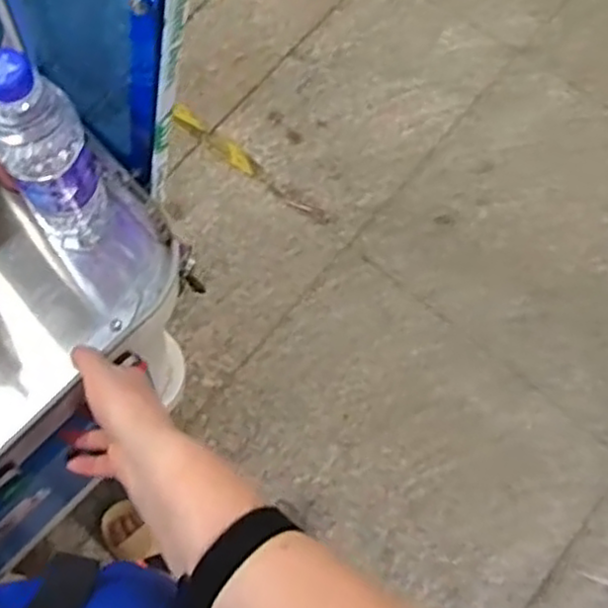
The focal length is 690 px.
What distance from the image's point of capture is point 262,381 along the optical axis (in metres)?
1.38

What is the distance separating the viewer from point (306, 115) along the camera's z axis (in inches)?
60.57

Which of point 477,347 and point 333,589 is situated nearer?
point 333,589

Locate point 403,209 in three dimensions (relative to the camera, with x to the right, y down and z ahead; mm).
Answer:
(187, -205, 1508)

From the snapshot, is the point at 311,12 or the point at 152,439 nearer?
the point at 152,439

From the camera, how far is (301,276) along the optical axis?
1440 mm

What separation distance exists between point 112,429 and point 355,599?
184 mm

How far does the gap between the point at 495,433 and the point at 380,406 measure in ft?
0.68

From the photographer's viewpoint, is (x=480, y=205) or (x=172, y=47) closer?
(x=172, y=47)

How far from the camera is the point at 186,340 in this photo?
136.4 centimetres

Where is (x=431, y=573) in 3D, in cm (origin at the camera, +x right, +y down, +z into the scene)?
(19.2, 45.0, 135.7)

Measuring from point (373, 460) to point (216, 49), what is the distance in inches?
36.52

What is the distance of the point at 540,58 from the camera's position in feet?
5.46

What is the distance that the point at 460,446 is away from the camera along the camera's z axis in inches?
55.47

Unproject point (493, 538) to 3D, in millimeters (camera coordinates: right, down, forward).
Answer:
(300, 391, 1390)

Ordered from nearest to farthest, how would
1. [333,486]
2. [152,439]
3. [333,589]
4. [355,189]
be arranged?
[333,589], [152,439], [333,486], [355,189]

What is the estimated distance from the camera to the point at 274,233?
56.81 inches

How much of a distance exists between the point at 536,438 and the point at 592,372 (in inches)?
6.74

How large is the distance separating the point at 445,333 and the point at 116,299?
967 millimetres

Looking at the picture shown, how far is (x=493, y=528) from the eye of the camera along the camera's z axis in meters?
1.39

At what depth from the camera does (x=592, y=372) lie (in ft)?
4.88

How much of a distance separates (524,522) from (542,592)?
0.354ft

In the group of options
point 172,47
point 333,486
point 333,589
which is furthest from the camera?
point 333,486
